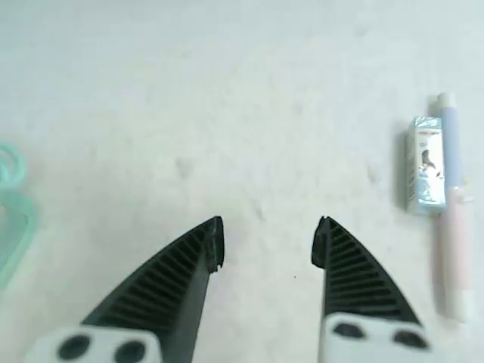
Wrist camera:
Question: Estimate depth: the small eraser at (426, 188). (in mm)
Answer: I'd estimate 187 millimeters.

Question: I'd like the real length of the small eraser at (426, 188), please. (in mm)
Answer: Maybe 60 millimeters.

